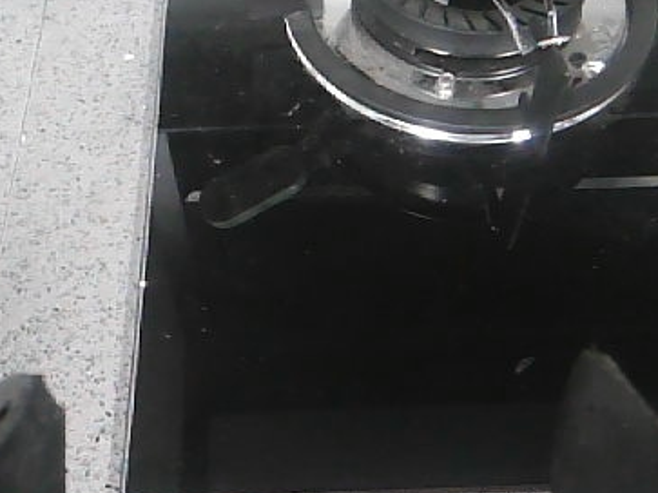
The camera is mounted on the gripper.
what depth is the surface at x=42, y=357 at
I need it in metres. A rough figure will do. 0.34
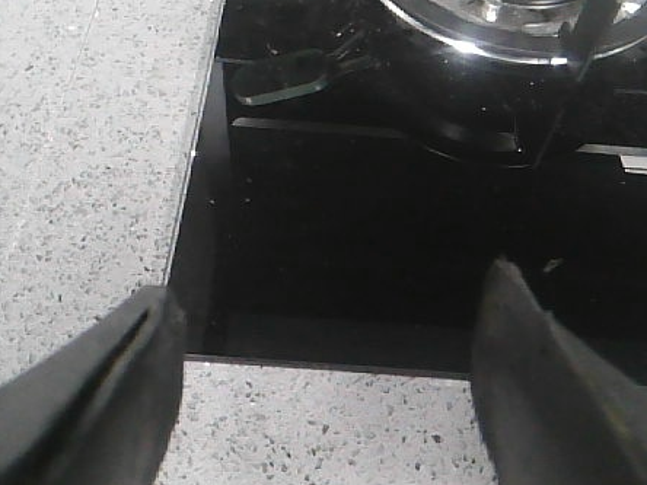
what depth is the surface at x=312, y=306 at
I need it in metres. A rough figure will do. 0.27
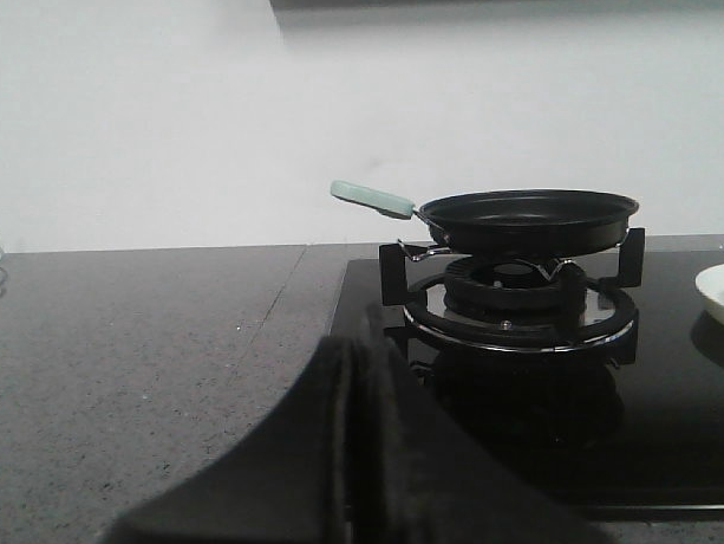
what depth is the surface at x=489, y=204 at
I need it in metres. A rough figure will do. 0.52
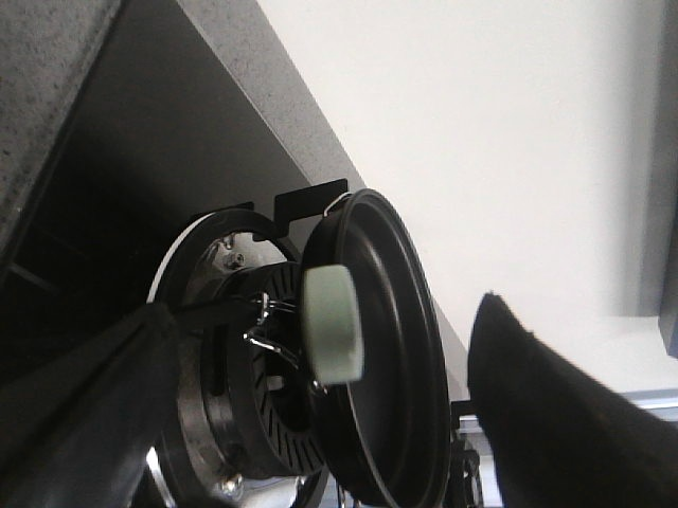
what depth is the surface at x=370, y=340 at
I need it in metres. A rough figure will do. 0.31
